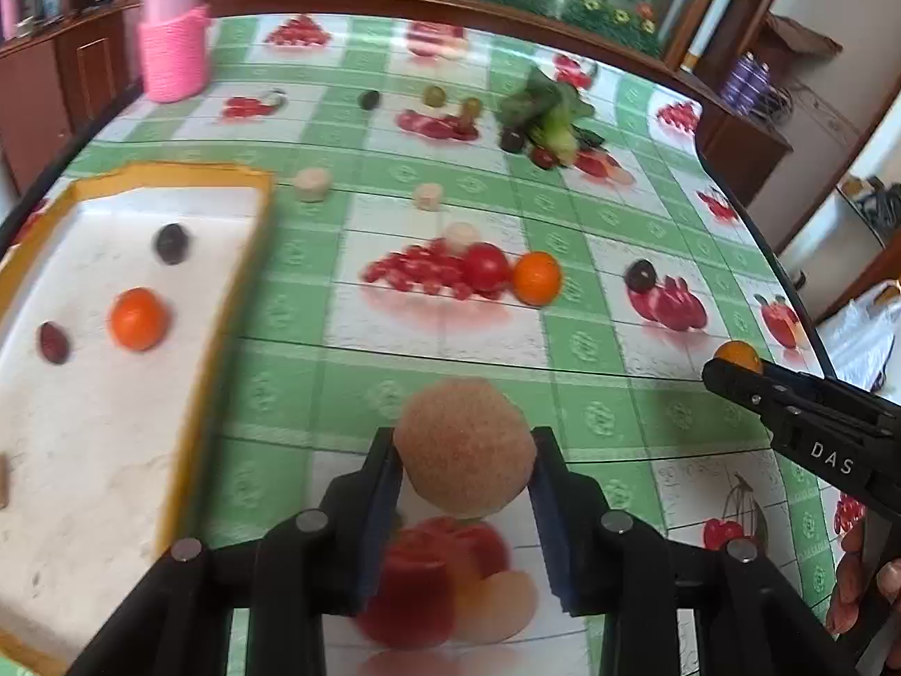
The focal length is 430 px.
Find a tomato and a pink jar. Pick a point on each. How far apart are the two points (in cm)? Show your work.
Tomato: at (486, 267), depth ≈ 26.3 cm
Pink jar: at (172, 36), depth ≈ 28.1 cm
Difference in the image plane ≈ 39.8 cm
Depth difference = 28.1 - 26.3 = 1.8 cm
Straight-line distance = √(difference in the image plane² + depth difference²) = √(39.8² + 1.8²) = 39.8 cm
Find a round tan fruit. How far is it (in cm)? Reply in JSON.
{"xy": [463, 446], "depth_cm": 10.0}
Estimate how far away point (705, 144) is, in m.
1.23
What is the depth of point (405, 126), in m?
0.39
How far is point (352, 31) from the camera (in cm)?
45.4
